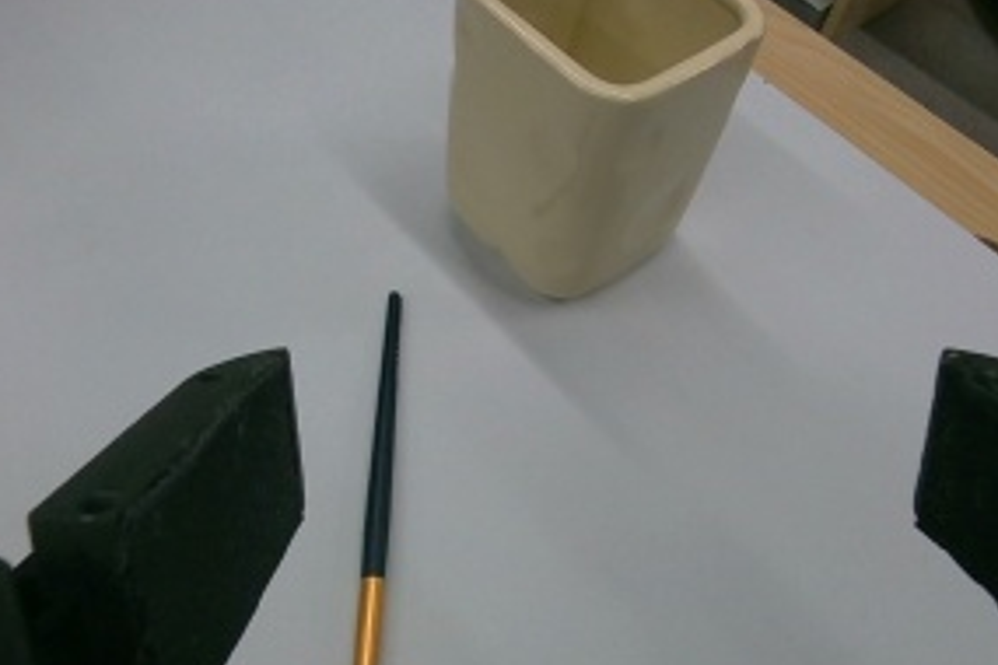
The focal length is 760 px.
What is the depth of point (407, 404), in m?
0.272
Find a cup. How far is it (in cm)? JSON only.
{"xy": [607, 33], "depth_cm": 29.4}
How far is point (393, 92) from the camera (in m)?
0.357
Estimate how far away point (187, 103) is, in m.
0.334
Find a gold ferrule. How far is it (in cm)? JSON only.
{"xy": [369, 600], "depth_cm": 23.1}
